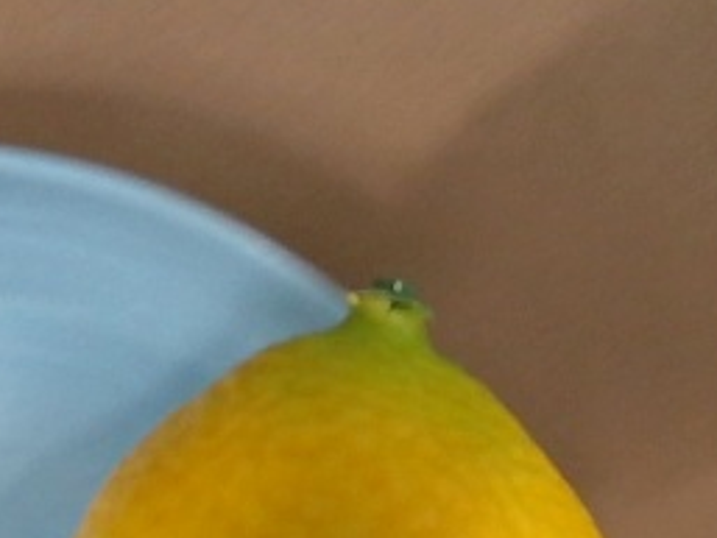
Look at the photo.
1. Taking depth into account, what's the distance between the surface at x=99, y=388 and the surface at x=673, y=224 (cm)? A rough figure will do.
11 centimeters
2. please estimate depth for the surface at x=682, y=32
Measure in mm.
190 millimeters
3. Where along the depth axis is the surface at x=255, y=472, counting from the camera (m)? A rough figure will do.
0.10 meters
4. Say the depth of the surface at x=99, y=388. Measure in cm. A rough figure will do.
19 centimeters
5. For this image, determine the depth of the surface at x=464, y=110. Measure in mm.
191 millimeters
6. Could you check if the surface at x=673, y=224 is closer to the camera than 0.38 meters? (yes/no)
Yes
